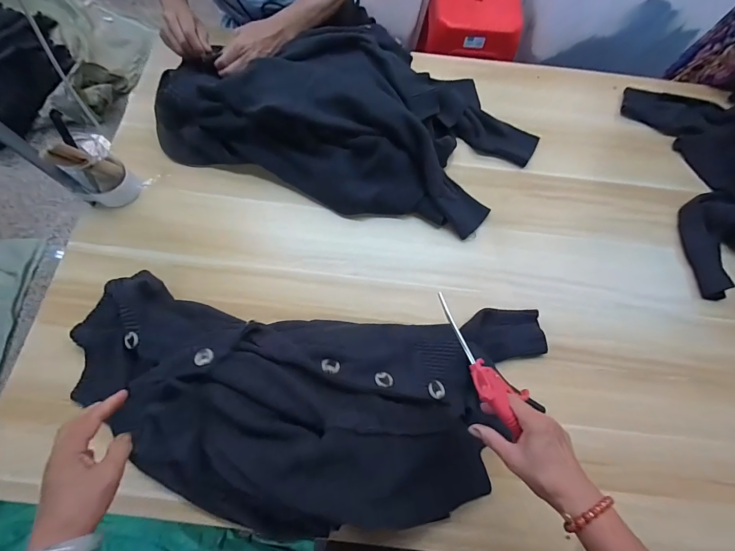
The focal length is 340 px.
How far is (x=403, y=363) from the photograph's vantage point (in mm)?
513

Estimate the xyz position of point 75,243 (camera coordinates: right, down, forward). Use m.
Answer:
(-0.528, -0.057, 0.607)

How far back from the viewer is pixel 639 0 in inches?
39.73

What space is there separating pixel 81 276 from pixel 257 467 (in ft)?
1.455

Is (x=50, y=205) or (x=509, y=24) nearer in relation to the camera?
(x=509, y=24)

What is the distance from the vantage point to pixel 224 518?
0.492 m

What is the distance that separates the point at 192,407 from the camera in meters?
0.474

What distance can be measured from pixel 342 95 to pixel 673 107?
0.736 meters

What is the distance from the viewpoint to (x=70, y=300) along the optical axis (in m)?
0.573

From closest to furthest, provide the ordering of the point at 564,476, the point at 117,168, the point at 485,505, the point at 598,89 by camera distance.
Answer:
the point at 564,476
the point at 485,505
the point at 117,168
the point at 598,89

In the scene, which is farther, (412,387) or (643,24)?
(643,24)

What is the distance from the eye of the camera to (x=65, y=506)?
0.291 meters

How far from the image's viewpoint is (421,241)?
2.148ft

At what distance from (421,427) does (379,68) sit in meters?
0.628

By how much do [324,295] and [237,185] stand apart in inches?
11.32

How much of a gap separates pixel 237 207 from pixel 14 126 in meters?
1.590

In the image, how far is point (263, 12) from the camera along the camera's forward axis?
0.820 m

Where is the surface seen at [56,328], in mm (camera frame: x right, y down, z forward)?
(-511, 87, 552)

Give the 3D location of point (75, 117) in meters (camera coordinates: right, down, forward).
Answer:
(-1.311, -0.709, 1.509)

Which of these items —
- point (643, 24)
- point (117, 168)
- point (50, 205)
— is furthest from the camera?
point (50, 205)

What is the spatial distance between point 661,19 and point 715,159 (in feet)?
2.161

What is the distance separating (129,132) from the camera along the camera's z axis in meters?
0.701

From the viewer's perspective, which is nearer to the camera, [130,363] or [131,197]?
[130,363]
